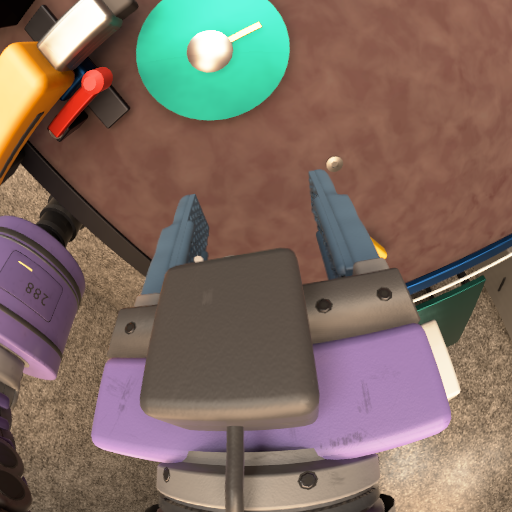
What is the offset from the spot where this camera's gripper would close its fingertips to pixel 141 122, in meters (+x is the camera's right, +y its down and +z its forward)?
(-0.154, -0.146, 0.141)

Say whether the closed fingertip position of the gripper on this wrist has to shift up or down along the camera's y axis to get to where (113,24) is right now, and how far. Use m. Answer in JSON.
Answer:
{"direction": "up", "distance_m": 0.190}

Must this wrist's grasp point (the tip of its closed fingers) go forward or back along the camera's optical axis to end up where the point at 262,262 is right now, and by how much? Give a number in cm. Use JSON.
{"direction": "back", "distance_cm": 10.0}

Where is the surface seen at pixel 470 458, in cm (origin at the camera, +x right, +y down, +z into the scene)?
(134.4, 126.9, 86.6)

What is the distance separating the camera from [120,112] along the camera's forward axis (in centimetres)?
27.2

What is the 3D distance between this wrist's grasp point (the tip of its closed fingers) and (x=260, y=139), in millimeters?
213

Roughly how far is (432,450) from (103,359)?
2.558 metres

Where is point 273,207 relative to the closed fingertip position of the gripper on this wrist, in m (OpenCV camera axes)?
(0.029, -0.044, 0.259)

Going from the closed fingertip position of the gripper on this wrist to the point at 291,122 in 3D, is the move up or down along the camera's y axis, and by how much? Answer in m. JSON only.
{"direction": "up", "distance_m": 0.143}

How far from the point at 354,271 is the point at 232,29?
0.290 metres

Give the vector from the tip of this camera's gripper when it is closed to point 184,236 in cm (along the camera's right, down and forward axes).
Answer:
(-3.4, 2.4, -3.3)

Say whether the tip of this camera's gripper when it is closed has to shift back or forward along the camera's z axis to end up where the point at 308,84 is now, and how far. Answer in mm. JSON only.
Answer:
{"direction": "forward", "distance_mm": 117}

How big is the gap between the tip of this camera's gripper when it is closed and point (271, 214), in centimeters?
27.2

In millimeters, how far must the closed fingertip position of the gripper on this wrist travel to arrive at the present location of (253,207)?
261

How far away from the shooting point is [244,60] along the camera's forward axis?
239 millimetres

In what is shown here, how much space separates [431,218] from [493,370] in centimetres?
166.3

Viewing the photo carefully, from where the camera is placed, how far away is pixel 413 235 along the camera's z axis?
46.8cm

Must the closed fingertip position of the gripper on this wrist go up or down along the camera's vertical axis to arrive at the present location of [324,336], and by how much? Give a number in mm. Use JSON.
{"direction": "down", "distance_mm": 54}

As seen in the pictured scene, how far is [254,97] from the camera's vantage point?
27.4 centimetres

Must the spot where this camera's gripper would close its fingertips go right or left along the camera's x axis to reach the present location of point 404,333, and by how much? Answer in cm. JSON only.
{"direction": "right", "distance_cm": 3.8}
